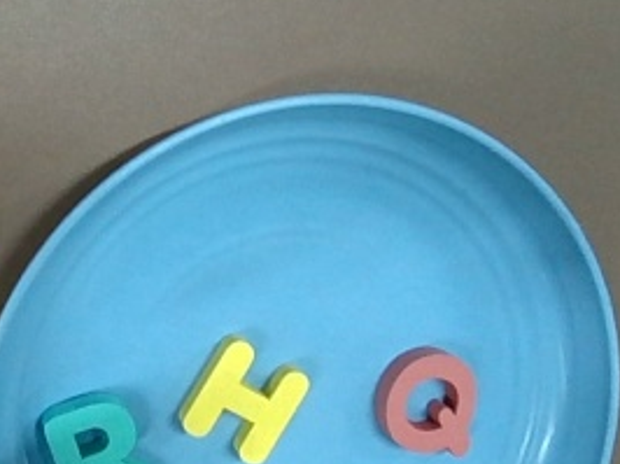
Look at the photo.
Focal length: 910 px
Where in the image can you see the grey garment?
no grey garment in view

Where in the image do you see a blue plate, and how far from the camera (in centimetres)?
(381, 232), 28 cm

